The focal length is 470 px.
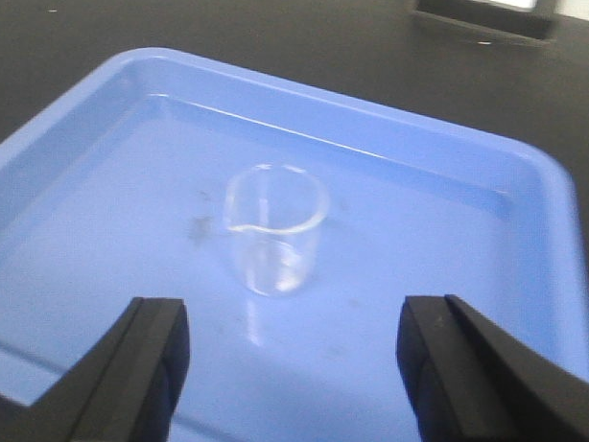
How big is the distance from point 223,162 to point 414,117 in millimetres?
140

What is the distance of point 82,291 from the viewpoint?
0.831ft

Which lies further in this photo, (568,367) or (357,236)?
(357,236)

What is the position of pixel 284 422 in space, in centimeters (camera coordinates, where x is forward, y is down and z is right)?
(22.2, 9.2, -0.5)

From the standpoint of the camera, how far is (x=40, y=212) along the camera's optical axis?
0.29 m

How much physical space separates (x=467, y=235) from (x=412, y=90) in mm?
172

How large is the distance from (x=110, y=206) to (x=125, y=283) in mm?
61

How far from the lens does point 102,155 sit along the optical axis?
326 millimetres

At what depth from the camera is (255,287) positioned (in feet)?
0.87

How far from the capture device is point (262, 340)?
0.25m

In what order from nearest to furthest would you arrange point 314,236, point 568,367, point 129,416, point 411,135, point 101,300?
point 129,416
point 568,367
point 101,300
point 314,236
point 411,135

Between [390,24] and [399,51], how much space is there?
5.9 cm

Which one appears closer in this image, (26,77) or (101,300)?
(101,300)

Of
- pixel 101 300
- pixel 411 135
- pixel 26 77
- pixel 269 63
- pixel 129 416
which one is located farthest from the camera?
pixel 269 63

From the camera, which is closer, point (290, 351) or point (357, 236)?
point (290, 351)

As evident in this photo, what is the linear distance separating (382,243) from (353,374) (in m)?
0.09

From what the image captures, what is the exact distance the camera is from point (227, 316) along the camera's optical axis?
0.25m

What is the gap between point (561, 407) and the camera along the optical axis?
0.07 metres

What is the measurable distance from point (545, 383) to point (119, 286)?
0.739ft

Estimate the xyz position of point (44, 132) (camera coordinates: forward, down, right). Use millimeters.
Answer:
(291, -54, -151)

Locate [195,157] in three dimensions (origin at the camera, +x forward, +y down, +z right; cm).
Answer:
(33.6, -4.5, -7.0)

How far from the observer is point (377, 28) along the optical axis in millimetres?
507

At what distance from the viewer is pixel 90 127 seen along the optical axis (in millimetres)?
326
